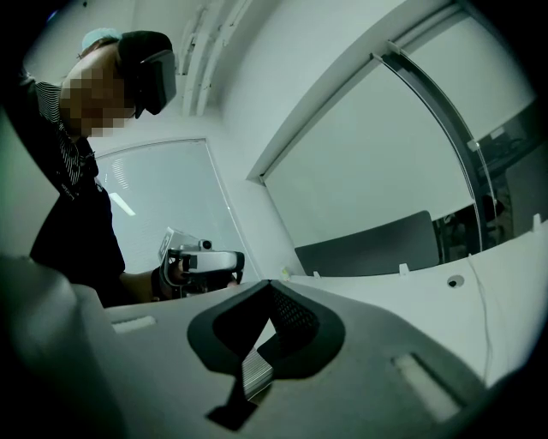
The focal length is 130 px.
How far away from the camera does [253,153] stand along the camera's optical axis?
1005 mm

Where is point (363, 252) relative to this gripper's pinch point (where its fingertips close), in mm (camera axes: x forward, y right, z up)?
(432, 439, -114)

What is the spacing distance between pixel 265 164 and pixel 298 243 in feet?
2.498

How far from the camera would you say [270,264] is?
1068 millimetres

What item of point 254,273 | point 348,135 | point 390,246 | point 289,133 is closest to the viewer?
point 390,246

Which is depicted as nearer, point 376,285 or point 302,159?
point 376,285

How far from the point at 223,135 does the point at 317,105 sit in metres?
1.073

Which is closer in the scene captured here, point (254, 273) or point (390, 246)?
point (390, 246)

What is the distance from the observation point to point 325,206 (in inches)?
32.51

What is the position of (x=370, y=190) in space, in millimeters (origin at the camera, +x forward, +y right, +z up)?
(583, 510, 143)

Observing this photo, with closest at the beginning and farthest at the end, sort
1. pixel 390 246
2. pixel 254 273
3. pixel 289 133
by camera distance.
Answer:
pixel 390 246
pixel 289 133
pixel 254 273

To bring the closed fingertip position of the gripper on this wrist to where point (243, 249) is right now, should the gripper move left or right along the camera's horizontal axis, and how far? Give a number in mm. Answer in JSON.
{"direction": "left", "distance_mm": 241}

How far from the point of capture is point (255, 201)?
1182 millimetres

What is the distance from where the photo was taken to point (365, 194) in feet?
2.002

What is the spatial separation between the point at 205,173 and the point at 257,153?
1.673 ft

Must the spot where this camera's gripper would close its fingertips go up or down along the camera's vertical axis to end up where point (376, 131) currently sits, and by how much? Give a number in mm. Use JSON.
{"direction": "up", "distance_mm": 474}

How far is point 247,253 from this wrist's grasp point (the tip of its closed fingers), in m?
0.986

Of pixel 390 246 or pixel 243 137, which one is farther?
pixel 243 137

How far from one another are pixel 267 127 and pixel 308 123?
285 mm

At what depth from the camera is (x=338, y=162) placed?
0.670m

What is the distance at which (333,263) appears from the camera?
70.1 centimetres

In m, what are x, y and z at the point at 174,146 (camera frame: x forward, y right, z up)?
(0.960, -0.949, 0.684)

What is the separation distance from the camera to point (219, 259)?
14.5cm

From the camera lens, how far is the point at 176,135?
98.7 centimetres

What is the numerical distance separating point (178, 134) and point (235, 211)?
1.018 metres

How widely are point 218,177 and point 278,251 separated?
2.838 feet

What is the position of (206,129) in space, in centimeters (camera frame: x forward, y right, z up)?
(116.2, -73.2, 96.3)
